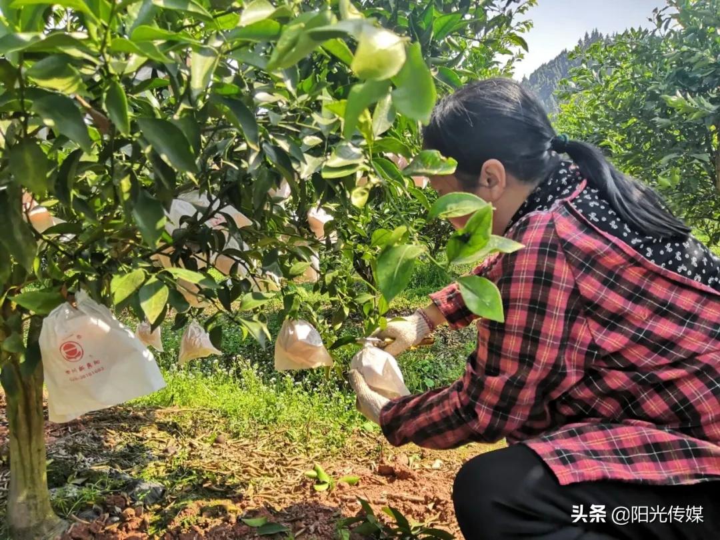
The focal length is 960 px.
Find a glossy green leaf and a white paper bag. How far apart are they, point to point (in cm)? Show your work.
Glossy green leaf: pixel (415, 87), depth ≈ 95.1 cm
White paper bag: pixel (93, 360), depth ≈ 142.3 cm
Difference in the image plane ≈ 54.7 cm
Depth difference = 142.3 - 95.1 = 47.2 cm
Straight-line distance = √(difference in the image plane² + depth difference²) = √(54.7² + 47.2²) = 72.2 cm
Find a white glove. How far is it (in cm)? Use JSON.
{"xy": [367, 397], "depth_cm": 177.5}
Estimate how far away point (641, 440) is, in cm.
151.2
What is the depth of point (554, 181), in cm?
158.5
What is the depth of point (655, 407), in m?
1.53
